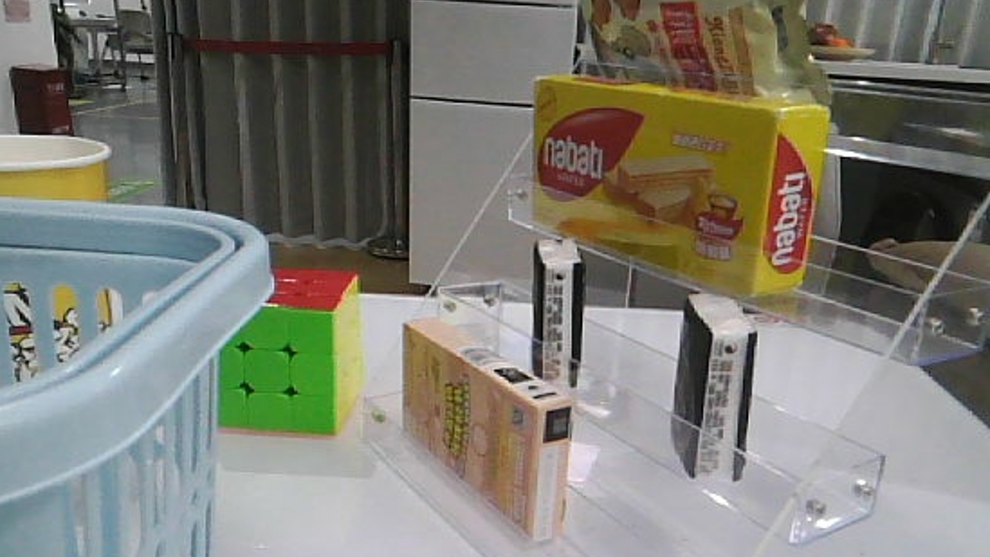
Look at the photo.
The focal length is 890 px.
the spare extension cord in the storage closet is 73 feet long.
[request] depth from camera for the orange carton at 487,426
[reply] 19.8 inches
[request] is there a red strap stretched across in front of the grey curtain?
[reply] yes, a red strap runs across in front of the grey curtain.
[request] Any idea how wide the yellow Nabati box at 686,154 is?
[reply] 3.6 inches
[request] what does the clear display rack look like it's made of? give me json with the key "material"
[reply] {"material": "clear acrylic plastic"}
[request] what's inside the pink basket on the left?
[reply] the basket on the left is actually light blue, not pink, and something with yellow, black and white on it shows through its slots.
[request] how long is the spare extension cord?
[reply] the spare extension cord is 73 feet long.
